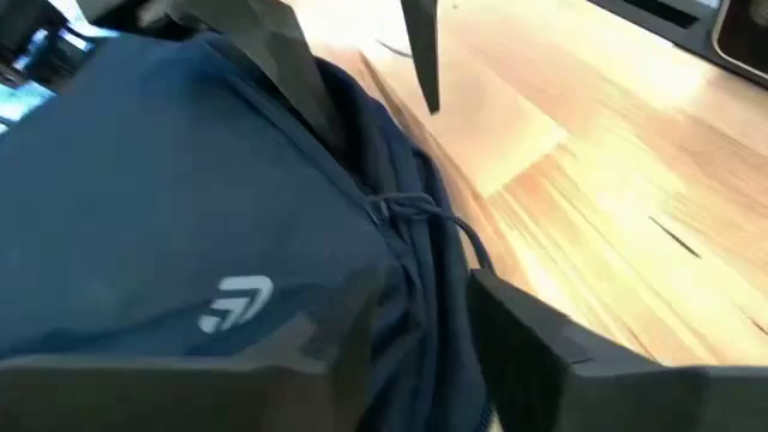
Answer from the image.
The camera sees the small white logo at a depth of 15.2 cm.
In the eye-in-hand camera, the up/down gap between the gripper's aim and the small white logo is 2.9 cm down.
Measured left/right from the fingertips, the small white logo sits 6.7 cm to the left.
